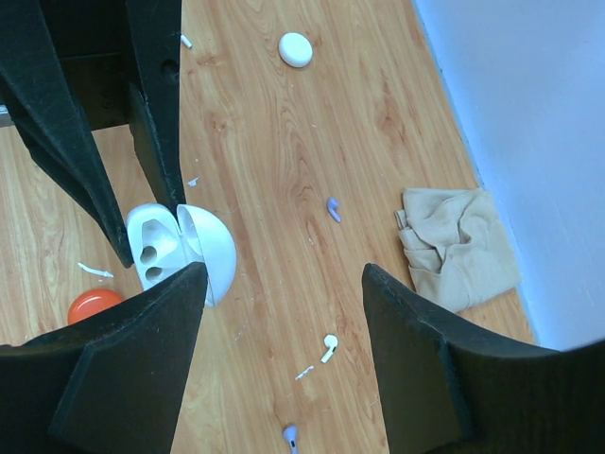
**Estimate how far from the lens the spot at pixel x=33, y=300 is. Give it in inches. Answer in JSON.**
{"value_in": 13.0}

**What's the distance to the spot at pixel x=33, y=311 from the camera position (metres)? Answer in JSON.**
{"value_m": 0.329}

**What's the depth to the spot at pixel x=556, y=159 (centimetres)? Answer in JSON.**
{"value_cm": 55.4}

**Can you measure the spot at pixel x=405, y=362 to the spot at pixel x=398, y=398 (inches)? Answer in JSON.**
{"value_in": 0.5}

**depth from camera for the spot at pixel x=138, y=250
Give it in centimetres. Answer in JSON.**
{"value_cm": 15.1}

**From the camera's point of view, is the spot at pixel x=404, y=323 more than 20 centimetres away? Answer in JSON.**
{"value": false}

